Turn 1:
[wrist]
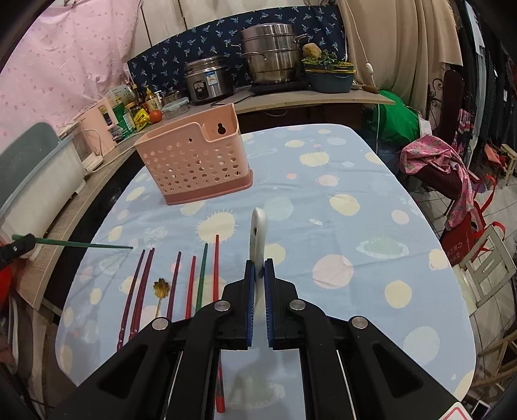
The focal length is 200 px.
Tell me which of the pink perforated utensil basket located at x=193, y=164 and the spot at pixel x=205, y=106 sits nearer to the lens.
pink perforated utensil basket located at x=193, y=164
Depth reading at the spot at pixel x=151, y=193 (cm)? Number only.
43.7
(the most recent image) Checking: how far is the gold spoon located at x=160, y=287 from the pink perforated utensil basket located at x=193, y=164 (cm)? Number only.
20.3
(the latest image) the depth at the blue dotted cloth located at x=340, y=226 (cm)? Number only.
25.8
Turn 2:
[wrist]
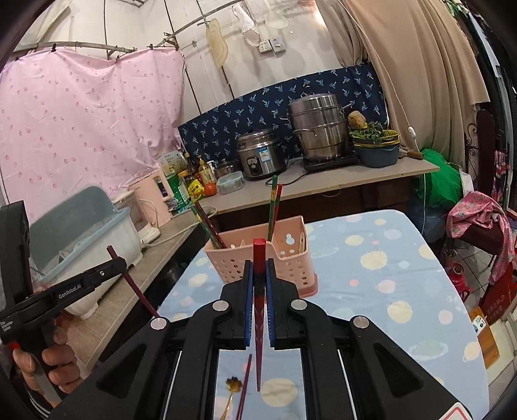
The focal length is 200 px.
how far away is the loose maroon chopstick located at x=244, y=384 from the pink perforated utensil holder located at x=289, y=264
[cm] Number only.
22.1
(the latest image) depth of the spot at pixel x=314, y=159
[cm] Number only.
94.2
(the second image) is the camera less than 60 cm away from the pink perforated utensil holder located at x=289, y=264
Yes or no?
yes
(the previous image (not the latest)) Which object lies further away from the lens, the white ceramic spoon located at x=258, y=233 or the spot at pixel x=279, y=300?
white ceramic spoon located at x=258, y=233
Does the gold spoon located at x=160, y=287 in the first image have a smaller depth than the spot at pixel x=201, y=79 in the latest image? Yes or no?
yes
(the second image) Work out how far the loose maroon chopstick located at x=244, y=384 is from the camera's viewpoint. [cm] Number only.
22.9
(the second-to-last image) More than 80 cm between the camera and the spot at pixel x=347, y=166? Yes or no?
no
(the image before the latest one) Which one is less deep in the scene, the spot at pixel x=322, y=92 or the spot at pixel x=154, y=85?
spot at pixel x=322, y=92
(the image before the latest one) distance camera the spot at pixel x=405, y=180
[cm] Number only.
106.9
